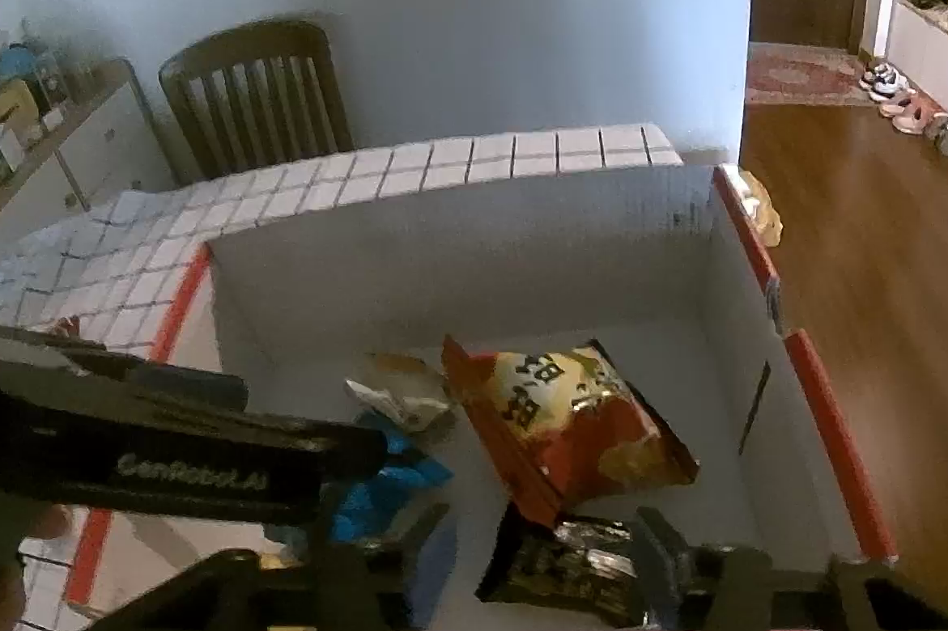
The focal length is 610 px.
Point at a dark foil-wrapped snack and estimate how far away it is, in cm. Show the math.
Pixel: (579, 563)
Edge pixels: (560, 608), (578, 516)
Apparent span = √((578 - 560)² + (608 - 516)²) = 94 px
Actual span ≈ 3.9 cm
Depth = focal length · actual span / apparent span = 610 · 3.9 / 94 = 25.3 cm
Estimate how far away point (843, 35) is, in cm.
229.6
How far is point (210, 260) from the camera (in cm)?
28.6
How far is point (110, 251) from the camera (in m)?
0.50
